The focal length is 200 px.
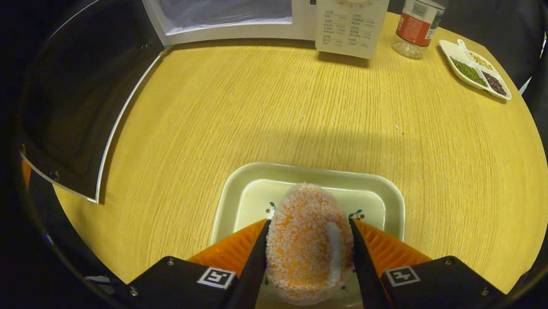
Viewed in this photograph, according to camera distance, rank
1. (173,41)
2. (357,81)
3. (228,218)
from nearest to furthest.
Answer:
1. (228,218)
2. (357,81)
3. (173,41)

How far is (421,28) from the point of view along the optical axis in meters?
0.15

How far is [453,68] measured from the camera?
0.18m

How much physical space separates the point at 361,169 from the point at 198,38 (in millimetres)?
346

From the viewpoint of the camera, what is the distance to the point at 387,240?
0.10 metres

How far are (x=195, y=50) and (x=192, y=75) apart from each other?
0.295 ft

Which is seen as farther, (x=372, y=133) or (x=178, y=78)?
(x=178, y=78)

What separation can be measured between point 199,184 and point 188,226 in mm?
51

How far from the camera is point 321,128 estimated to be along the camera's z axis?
187 mm

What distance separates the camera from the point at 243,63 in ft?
0.82

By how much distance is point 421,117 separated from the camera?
17.2 centimetres

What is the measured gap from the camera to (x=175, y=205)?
0.585ft

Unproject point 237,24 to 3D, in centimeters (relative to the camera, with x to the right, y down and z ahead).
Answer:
(-6.8, -22.1, 23.1)

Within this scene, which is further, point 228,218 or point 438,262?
point 228,218

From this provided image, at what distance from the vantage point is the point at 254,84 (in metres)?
0.23

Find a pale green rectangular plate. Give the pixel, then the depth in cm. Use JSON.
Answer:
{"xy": [372, 201], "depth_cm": 14.7}

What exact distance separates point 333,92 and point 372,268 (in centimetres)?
19.9

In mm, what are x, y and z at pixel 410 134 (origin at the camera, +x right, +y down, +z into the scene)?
(142, -23, 167)

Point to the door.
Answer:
[82, 86]
